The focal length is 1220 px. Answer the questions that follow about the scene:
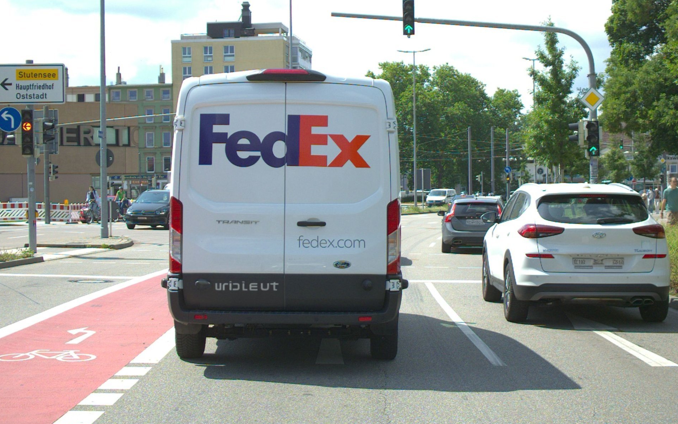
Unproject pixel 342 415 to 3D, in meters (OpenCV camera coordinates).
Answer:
(0.02, 1.39, 8.35)

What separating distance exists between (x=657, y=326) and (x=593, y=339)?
1.46m

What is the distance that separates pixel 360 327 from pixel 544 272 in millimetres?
4301

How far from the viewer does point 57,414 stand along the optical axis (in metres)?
8.30

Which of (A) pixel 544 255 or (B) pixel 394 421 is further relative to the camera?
(A) pixel 544 255

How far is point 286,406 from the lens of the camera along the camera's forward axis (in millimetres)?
8735

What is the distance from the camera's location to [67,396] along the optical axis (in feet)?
29.8

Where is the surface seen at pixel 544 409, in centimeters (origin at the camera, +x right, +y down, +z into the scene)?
(146, 140, 866)

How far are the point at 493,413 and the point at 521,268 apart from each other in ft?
19.6

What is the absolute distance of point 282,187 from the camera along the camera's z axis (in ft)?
32.3

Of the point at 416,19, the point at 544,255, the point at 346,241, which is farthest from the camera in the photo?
the point at 416,19

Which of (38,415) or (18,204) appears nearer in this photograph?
(38,415)

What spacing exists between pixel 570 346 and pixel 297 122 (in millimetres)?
4133

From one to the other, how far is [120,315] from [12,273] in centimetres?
738

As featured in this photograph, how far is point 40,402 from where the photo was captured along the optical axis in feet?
28.8

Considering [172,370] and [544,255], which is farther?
[544,255]

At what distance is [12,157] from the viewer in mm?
76648

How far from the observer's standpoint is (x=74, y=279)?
67.8 ft

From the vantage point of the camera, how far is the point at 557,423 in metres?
8.16

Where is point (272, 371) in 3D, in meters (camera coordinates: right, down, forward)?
(-0.56, 1.34, 10.33)

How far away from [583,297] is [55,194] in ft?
225

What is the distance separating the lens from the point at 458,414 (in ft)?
27.9

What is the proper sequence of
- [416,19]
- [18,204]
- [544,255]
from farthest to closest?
[18,204] → [416,19] → [544,255]
